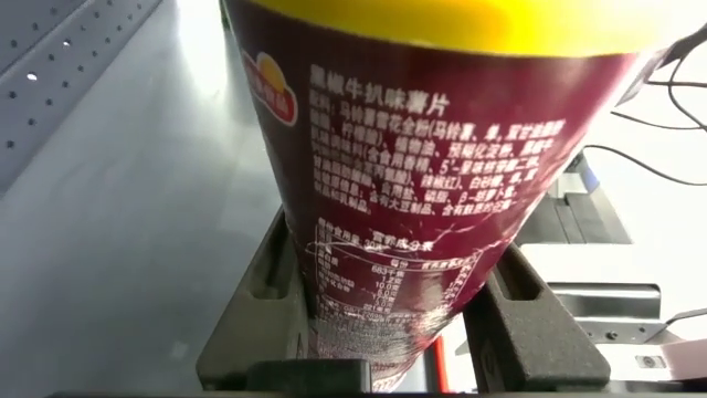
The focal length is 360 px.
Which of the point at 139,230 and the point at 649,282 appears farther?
the point at 649,282

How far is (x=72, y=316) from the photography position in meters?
0.204

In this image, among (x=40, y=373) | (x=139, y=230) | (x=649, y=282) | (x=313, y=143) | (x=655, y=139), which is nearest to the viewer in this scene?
(x=313, y=143)

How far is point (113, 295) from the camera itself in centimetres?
21.4

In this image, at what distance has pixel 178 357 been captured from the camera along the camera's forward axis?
0.196m

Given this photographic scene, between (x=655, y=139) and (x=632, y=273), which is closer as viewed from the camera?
(x=632, y=273)

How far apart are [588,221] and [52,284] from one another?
1.759ft

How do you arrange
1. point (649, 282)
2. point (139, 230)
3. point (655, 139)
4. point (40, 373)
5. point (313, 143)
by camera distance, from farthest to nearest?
point (655, 139) > point (649, 282) > point (139, 230) > point (40, 373) > point (313, 143)

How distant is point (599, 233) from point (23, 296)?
549 millimetres

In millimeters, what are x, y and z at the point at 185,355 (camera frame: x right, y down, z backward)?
(-91, 81, -197)

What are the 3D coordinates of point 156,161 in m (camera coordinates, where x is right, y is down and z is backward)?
(-0.152, -0.035, -0.280)

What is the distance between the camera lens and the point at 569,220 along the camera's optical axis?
45.7 centimetres

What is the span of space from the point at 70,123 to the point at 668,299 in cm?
62.2

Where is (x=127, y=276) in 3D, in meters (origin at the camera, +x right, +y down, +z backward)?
(-0.138, 0.043, -0.221)

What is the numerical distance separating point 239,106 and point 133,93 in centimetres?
9.9

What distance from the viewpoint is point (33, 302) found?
8.18 inches

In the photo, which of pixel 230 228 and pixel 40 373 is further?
pixel 230 228

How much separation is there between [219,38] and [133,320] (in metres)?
0.320

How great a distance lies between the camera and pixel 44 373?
0.186 m

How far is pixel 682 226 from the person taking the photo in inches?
18.13

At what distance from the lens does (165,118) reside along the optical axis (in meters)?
0.312

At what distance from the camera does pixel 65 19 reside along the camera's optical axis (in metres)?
0.301

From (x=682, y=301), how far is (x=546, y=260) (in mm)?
151
